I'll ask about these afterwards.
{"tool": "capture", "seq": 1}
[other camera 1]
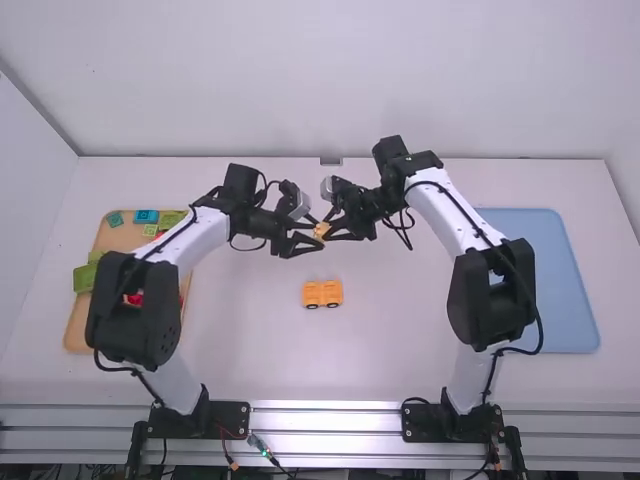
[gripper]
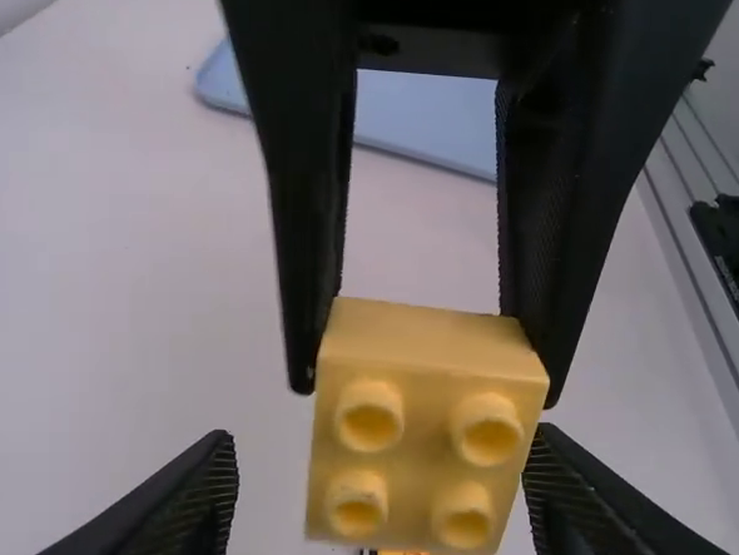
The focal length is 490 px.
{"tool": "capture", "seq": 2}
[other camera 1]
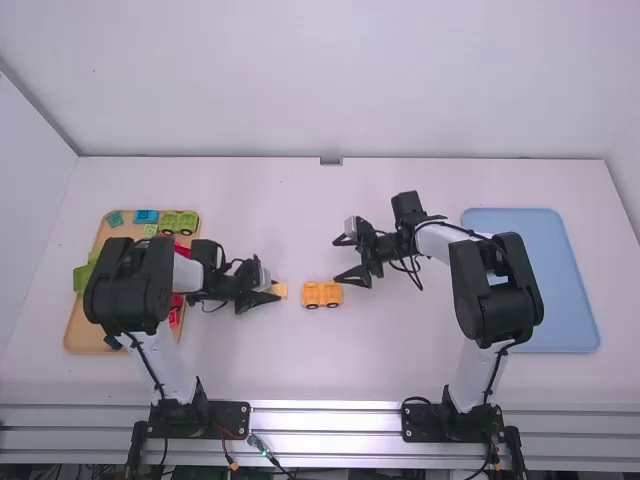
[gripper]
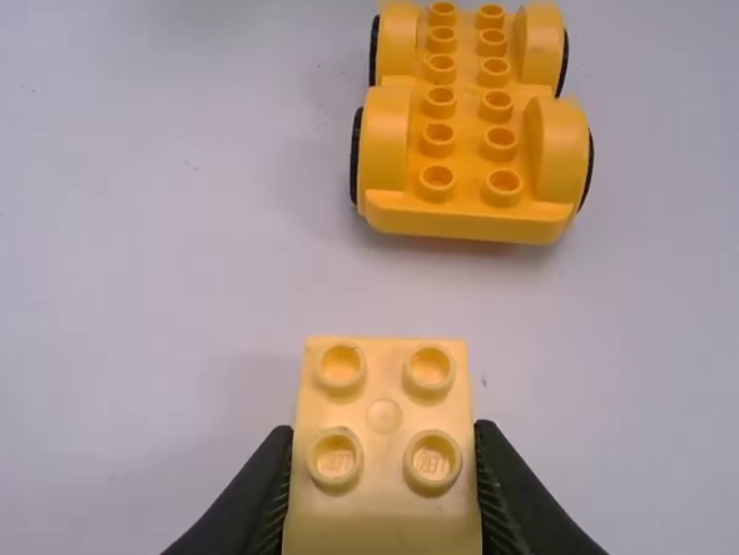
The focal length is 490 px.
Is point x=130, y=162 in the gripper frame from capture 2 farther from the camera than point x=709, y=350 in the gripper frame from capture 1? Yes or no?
no
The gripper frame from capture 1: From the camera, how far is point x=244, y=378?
~297 mm
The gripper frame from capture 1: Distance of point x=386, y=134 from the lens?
~489 mm
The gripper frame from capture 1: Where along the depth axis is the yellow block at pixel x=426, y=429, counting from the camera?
~70 mm
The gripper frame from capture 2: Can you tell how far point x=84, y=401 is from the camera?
~114 mm
